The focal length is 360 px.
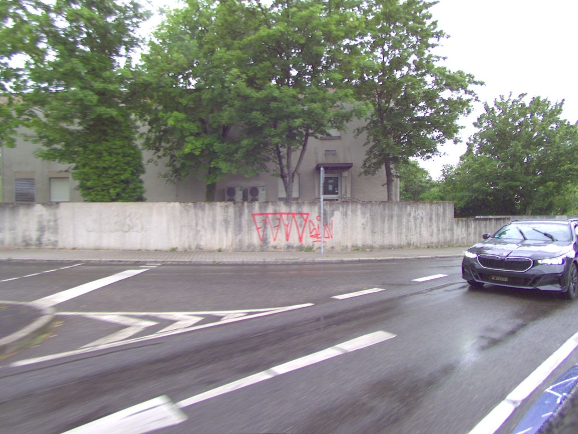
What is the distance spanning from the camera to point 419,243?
17.1 metres

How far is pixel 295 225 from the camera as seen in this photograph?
14.5 metres

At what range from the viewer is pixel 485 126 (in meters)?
33.7

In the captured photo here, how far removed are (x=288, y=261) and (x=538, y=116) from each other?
30.8m

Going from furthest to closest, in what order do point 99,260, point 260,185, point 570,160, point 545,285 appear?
point 570,160 → point 260,185 → point 99,260 → point 545,285

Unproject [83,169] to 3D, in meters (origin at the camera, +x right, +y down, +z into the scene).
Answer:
(-8.40, -1.87, 14.17)

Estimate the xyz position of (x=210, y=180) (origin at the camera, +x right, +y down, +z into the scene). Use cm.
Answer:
(-389, -172, 1743)

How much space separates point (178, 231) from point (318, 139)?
462 inches

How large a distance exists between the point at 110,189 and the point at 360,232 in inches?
419

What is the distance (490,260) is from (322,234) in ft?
21.0

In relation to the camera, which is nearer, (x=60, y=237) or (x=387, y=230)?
(x=60, y=237)

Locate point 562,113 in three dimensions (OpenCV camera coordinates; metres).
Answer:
(24.31, -8.88, 33.34)

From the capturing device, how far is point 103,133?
14.1m

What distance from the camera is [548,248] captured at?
7.12 m

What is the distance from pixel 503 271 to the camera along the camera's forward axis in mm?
7299

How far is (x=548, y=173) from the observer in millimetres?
32734

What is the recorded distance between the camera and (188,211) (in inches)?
540

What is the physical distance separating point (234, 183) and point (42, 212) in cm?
1103

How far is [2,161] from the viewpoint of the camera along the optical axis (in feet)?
72.2

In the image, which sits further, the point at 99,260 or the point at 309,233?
the point at 309,233

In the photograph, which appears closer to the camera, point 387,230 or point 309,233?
point 309,233

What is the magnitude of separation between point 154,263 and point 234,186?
11.1 metres

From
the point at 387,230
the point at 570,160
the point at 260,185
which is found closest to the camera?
the point at 387,230
